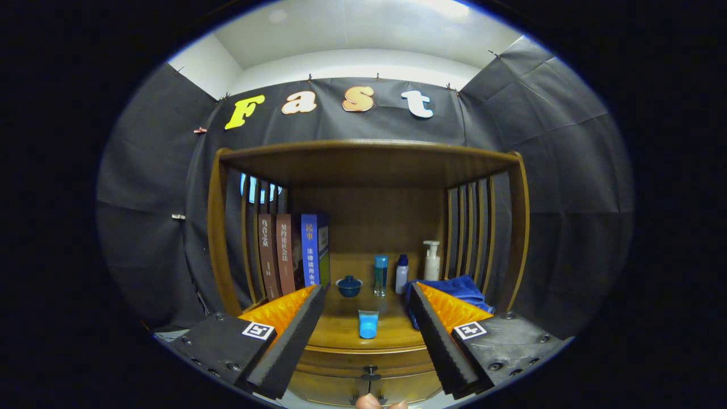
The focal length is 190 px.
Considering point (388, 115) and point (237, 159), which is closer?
point (237, 159)

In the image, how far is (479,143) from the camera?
908 mm

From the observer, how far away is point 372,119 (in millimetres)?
937

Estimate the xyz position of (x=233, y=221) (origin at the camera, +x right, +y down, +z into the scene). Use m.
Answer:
(-0.737, 0.062, 0.832)

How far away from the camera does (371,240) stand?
569 mm

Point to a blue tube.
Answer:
[368, 324]

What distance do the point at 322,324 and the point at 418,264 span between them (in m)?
0.37

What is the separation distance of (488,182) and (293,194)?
561 mm

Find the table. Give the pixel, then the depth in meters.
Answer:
[341, 335], 0.281 meters

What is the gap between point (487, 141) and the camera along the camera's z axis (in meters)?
0.86

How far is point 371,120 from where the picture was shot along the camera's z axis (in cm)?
93.6

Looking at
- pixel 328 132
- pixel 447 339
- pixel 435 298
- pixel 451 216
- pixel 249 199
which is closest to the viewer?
pixel 447 339

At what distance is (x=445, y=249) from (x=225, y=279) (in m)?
0.61

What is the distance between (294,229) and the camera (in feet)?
1.36

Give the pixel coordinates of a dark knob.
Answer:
(371,376)

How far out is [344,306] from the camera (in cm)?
40.8

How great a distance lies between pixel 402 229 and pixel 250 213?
0.44 meters

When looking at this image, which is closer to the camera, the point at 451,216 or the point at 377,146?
the point at 377,146

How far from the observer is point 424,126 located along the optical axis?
3.107 ft

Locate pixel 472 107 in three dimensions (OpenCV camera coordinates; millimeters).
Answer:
(718, -822, 929)

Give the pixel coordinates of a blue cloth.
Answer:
(457, 287)

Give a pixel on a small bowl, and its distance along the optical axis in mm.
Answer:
(349,286), 458 mm
